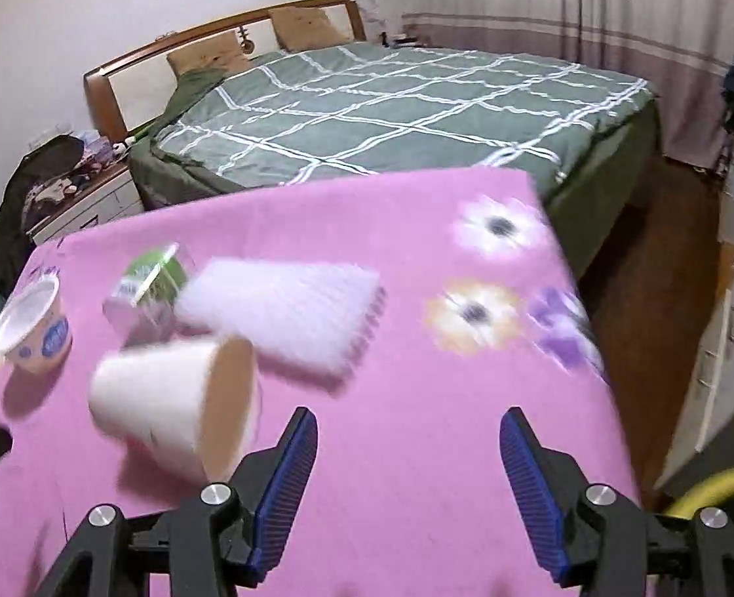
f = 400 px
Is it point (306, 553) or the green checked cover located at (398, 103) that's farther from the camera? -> The green checked cover located at (398, 103).
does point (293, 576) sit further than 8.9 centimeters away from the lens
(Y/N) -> Y.
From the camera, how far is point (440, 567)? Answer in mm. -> Somewhere near 141 millimeters.
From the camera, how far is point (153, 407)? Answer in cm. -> Estimated at 16.9 centimeters.
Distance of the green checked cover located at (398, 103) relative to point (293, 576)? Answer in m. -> Just about 1.340 meters.
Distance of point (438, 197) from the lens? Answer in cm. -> Its depth is about 32.8 centimeters.
